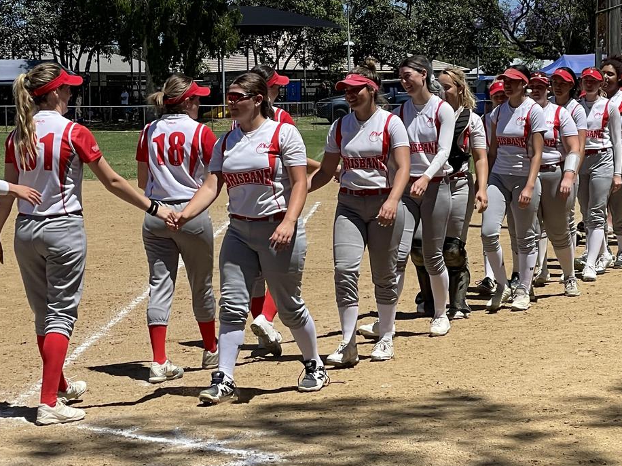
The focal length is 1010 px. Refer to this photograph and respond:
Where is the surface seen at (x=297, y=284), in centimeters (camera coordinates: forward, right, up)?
(587, -8, -30)

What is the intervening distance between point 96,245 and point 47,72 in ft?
23.5

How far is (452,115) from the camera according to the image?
7027mm

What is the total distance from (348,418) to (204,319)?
1722 millimetres

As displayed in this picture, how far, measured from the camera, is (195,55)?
45.8 m

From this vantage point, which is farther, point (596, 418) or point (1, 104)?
point (1, 104)

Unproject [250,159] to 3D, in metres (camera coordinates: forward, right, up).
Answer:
(5.72, -0.34, 0.42)

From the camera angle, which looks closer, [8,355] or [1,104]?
[8,355]

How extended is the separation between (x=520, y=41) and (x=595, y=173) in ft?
160

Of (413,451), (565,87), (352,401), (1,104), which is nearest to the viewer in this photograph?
(413,451)

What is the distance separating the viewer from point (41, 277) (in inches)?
224

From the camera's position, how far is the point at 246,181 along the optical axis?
575cm

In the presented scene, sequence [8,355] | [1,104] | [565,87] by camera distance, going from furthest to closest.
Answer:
[1,104], [565,87], [8,355]

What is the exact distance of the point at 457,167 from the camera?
767 centimetres

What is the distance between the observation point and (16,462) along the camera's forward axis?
490cm

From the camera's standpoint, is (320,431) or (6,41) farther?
(6,41)

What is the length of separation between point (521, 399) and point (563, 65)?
29802 mm

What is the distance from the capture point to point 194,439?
5.18 meters

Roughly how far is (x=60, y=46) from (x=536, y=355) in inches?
2204

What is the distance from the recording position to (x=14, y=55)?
59702 mm

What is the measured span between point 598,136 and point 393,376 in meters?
4.23

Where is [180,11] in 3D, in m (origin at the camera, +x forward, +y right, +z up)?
(44.31, -5.65, 9.64)

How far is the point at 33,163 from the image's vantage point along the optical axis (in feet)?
18.1
